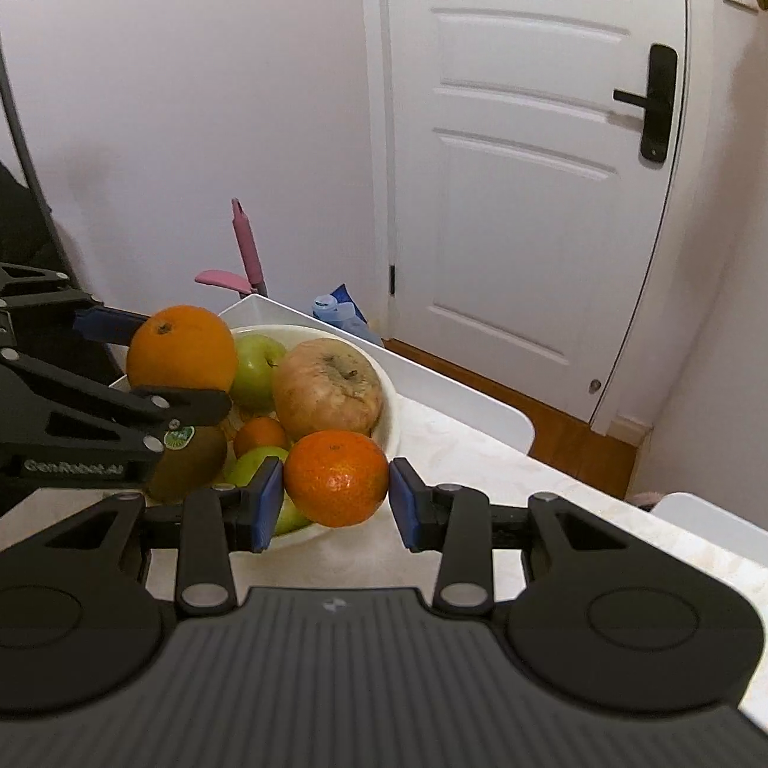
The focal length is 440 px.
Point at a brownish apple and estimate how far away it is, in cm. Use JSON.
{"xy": [327, 387], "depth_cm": 26.1}
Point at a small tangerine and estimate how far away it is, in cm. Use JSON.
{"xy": [336, 477], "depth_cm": 12.8}
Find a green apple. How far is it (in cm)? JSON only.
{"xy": [259, 367], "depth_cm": 30.2}
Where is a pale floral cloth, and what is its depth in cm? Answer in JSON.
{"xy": [475, 461], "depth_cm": 29.0}
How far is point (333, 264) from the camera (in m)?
1.277
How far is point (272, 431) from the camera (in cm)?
27.1
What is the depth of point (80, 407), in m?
0.136
